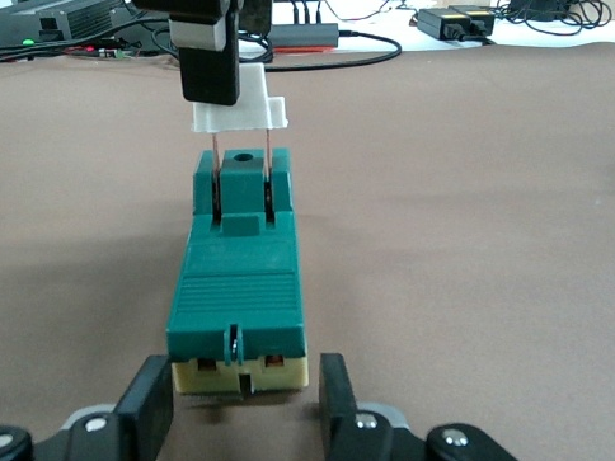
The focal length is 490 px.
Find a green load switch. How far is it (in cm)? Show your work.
Pixel: (236, 291)
Edges: (178, 277), (300, 268)
Size in pixels = sqrt((300 - 178)**2 + (277 - 268)**2) = 122 px
True size ~ 4.3 cm
Distance from the camera = focal length * true size / size in pixels = 490 * 4.3 / 122 = 17.3 cm
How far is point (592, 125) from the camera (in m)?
0.38
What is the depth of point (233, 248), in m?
0.19
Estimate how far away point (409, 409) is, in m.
0.16
